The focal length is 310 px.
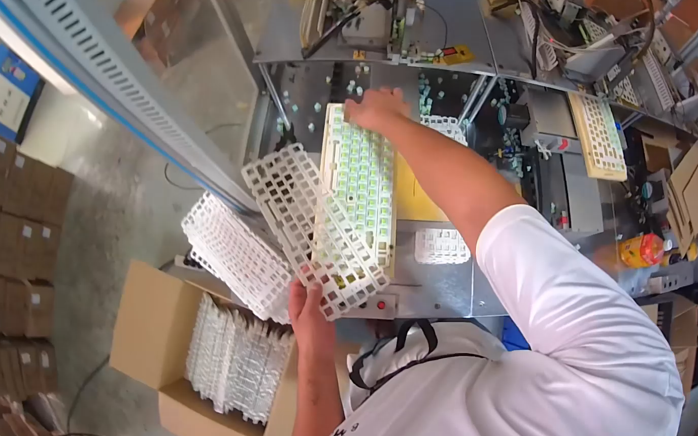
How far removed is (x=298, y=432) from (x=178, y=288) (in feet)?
2.153

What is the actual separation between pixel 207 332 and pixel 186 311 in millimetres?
103

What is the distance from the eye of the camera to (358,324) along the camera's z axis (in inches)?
51.87

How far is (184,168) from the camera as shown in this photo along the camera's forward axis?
46.2 cm

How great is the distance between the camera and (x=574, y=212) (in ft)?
2.224

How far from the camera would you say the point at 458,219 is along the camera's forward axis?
0.351 m

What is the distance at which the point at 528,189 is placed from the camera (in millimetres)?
777

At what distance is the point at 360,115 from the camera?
1.712 feet

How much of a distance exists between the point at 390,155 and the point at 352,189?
0.096 m

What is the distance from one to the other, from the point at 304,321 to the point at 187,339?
2.383 ft

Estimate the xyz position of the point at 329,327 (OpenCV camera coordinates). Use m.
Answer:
(-0.030, 0.172, 0.468)

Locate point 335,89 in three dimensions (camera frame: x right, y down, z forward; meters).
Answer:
(-0.040, -0.374, 0.857)

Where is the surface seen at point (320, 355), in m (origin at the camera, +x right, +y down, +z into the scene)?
(-0.043, 0.209, 0.441)

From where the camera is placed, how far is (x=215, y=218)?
748 millimetres

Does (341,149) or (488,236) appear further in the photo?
(341,149)

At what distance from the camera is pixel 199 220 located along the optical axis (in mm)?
749

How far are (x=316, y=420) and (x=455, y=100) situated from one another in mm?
883

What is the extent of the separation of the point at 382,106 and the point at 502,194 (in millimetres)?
272

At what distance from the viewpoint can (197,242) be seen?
0.738 meters
